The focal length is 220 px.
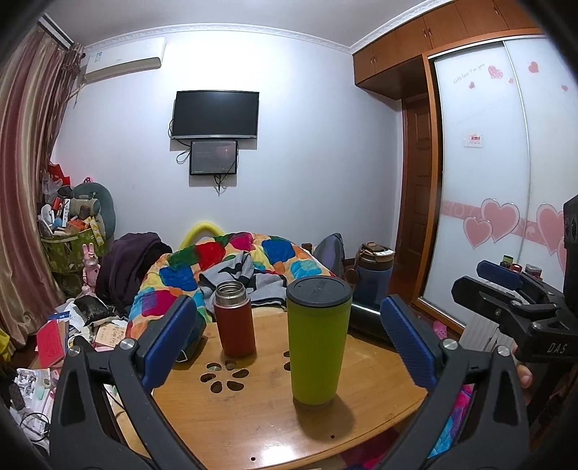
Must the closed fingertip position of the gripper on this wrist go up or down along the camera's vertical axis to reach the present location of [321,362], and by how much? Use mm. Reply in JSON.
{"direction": "down", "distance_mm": 99}

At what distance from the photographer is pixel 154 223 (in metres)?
1.709

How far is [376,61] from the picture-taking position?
1.603 metres

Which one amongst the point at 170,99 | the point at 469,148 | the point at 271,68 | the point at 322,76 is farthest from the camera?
the point at 322,76

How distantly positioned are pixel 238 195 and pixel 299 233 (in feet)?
2.301

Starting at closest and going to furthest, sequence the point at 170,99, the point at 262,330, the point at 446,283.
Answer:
the point at 262,330 → the point at 446,283 → the point at 170,99

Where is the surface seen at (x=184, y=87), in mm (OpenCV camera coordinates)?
(-943, -1308, 1504)

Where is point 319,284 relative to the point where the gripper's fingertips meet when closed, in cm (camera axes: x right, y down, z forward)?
(3.1, 1.7, 9.4)

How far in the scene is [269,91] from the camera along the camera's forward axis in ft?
5.806

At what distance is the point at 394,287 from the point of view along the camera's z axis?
201.6 centimetres

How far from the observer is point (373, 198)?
2.411 m

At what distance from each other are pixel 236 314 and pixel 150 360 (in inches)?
10.40

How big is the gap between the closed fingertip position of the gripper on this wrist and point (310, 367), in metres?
0.133

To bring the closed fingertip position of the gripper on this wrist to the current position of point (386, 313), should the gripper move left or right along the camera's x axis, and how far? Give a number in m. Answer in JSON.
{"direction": "right", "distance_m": 0.051}

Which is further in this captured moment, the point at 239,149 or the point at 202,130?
the point at 239,149

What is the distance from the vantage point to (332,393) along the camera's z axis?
227 mm

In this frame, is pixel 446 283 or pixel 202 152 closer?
pixel 446 283

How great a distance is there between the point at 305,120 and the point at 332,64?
32.26 inches

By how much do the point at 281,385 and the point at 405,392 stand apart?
0.622ft

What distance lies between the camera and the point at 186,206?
1788 mm

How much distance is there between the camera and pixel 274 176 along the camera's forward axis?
1.989 metres

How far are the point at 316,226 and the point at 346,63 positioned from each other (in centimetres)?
193.6

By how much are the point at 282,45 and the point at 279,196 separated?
64.15 inches

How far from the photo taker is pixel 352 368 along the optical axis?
0.304 m

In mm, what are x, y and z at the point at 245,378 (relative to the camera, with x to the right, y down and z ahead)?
(-67, 224, 286)

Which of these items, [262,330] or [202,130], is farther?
[202,130]

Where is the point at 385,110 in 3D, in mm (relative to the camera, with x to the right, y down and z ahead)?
(1162, -1493, 2215)
